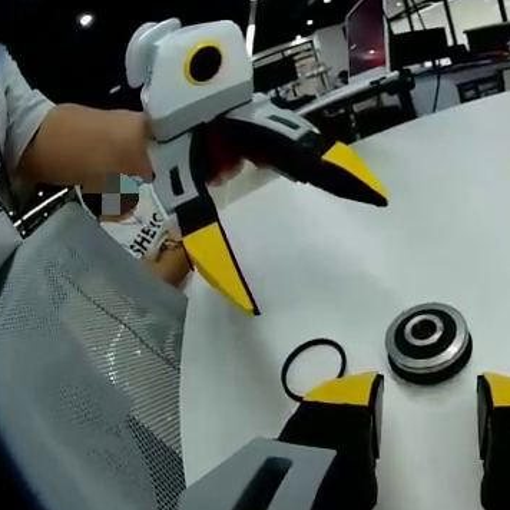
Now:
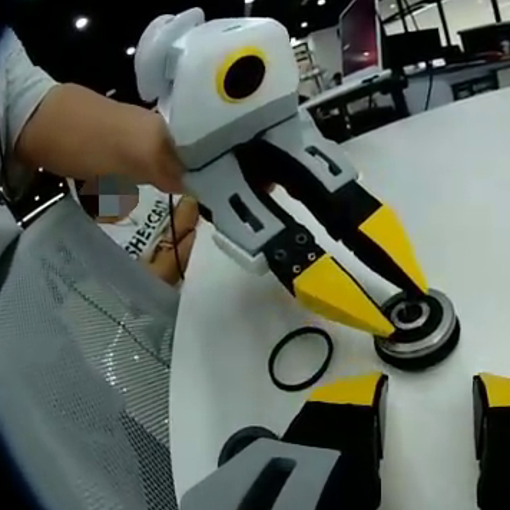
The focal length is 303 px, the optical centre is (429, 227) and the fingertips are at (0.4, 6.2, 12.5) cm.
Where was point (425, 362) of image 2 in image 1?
[438, 377]
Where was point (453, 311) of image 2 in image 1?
[466, 327]
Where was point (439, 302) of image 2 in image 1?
[452, 319]
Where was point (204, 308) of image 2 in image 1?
[214, 315]
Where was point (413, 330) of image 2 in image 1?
[427, 346]
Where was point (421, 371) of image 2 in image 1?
[434, 386]
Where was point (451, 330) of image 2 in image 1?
[465, 346]
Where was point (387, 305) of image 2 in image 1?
[401, 320]
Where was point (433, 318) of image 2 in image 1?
[447, 335]
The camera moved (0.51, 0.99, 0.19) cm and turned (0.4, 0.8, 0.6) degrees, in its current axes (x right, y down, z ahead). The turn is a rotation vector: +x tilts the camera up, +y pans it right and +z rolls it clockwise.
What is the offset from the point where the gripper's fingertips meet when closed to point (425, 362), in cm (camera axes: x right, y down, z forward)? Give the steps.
Same point in image 1: (438, 377)
Lens distortion: too large to triangulate
Depth ≈ 13.2 cm
Right of the camera ≈ -0.2 cm
Down from the camera ≈ 6.3 cm
From the fingertips = (right, down, depth) - fingertips = (-0.2, 6.3, 13.2) - (0.4, 6.2, 12.5) = (-0.6, 0.1, 0.7) cm
Would closing now pinch that exact spot? maybe
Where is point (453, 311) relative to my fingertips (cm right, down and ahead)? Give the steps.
Same point in image 1: (466, 327)
Lens distortion: too large to triangulate
Depth ≈ 14.2 cm
Right of the camera ≈ 1.2 cm
Down from the camera ≈ 4.1 cm
From the fingertips = (right, down, depth) - fingertips = (1.2, 4.1, 14.2) - (0.4, 6.2, 12.5) = (0.8, -2.1, 1.7) cm
Would closing now pinch that exact spot? no
